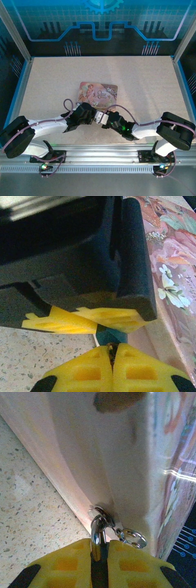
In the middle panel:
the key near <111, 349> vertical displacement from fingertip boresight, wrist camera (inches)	up by 0.3
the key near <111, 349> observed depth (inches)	3.3
